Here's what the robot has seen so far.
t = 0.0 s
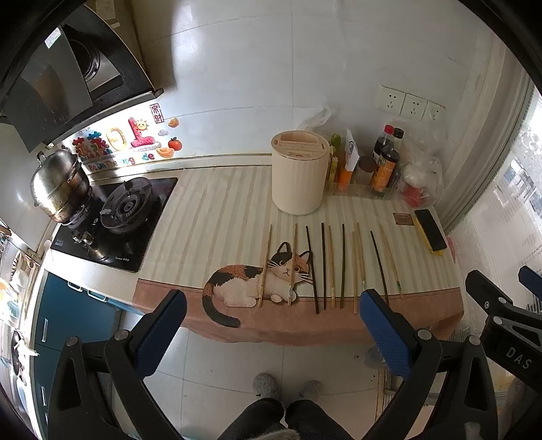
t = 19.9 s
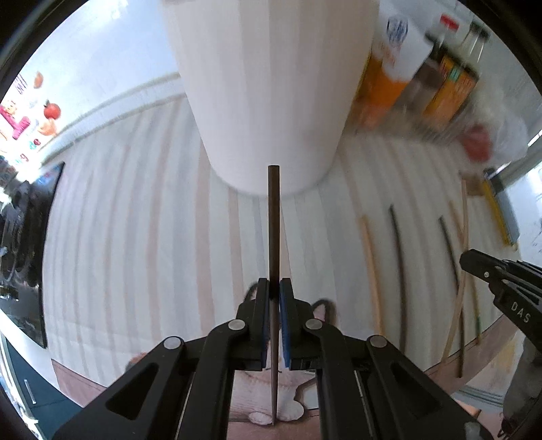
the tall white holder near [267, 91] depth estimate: 11 cm.
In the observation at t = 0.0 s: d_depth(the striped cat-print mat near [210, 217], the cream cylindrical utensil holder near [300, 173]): 12 cm.
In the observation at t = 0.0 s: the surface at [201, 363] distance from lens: 94 cm.
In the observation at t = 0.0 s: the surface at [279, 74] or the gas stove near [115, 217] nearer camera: The surface at [279, 74].
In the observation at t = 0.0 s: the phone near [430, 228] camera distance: 46 cm.
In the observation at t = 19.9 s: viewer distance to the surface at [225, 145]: 17 cm.
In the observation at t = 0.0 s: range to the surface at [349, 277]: 42 cm.
